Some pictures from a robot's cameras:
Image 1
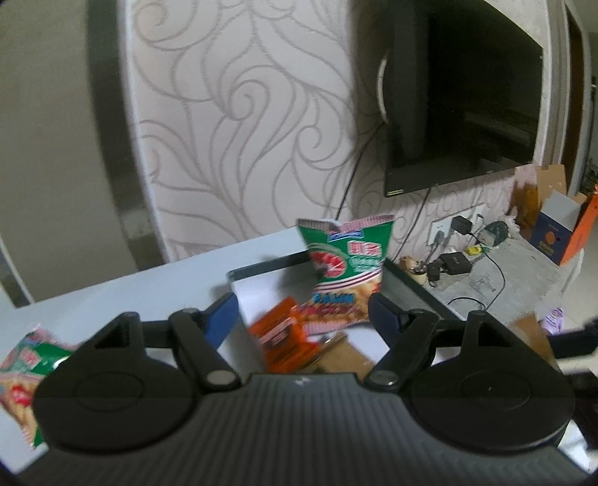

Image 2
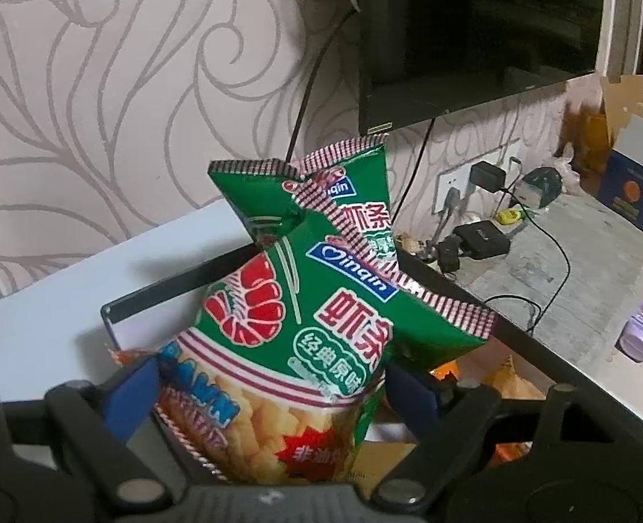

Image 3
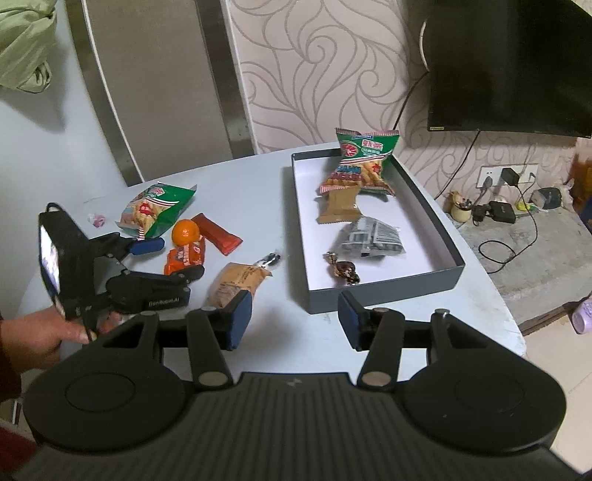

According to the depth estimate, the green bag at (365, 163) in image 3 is 39.0 cm from the camera.
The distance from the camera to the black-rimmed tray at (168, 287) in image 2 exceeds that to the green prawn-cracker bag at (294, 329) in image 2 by 10.9 cm.
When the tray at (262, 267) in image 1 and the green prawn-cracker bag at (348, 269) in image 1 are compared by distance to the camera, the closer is the green prawn-cracker bag.
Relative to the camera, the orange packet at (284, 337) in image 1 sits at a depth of 22.7 cm.
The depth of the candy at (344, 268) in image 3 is 30.0 cm.
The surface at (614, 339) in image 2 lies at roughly 85.6 cm from the camera.
